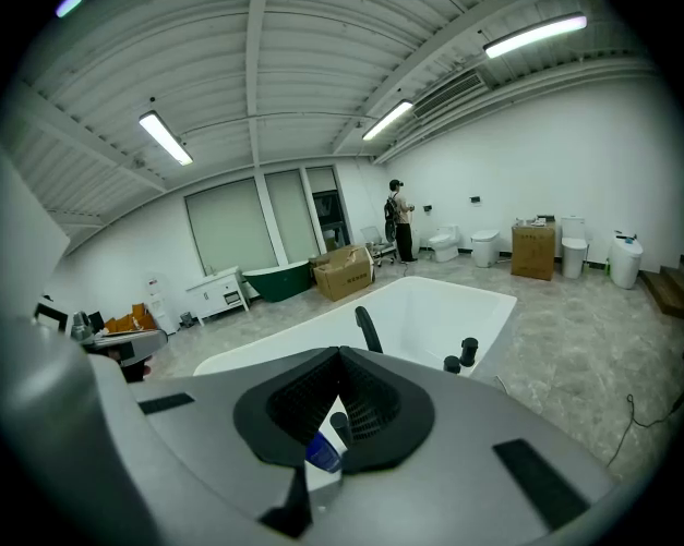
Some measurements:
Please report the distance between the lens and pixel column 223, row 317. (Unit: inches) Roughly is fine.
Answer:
About 101 in
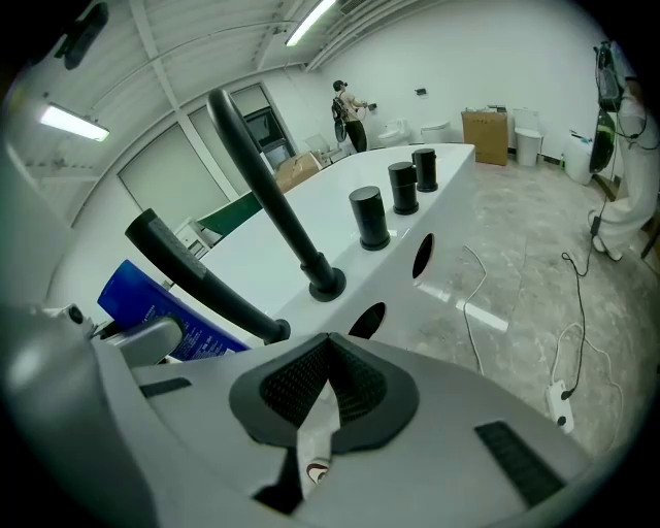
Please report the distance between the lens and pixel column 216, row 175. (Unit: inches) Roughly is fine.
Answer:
About 92 in
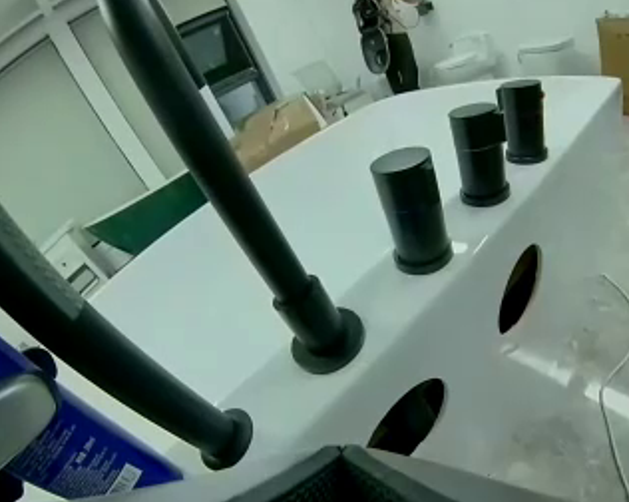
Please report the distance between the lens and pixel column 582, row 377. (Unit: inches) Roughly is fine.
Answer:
About 19 in
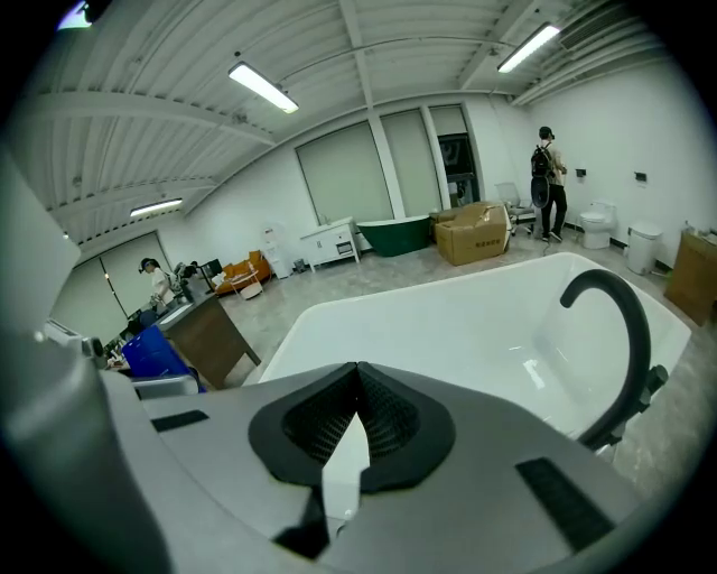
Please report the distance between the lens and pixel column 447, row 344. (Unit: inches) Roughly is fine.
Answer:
About 29 in
